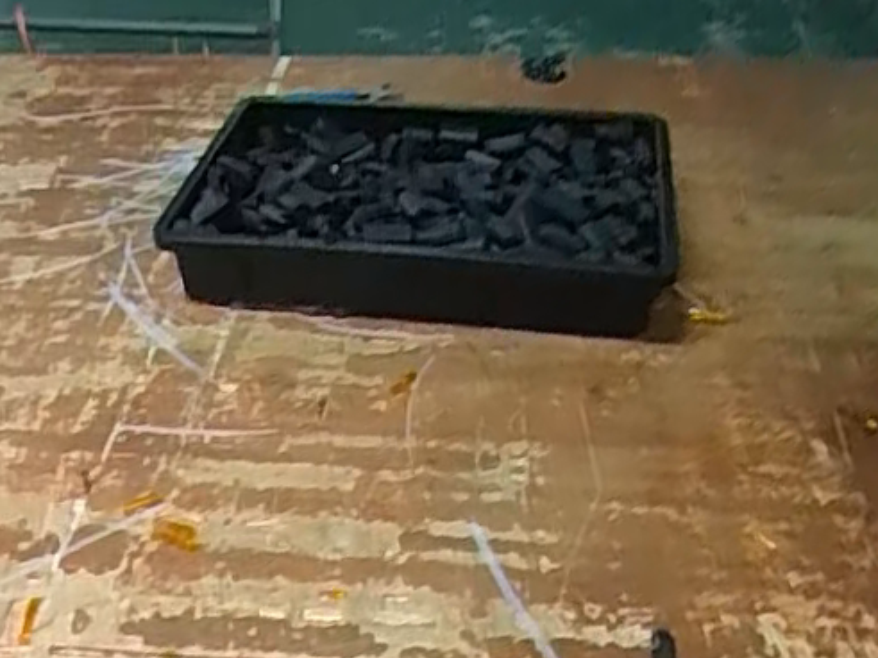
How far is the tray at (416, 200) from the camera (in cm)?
81.2
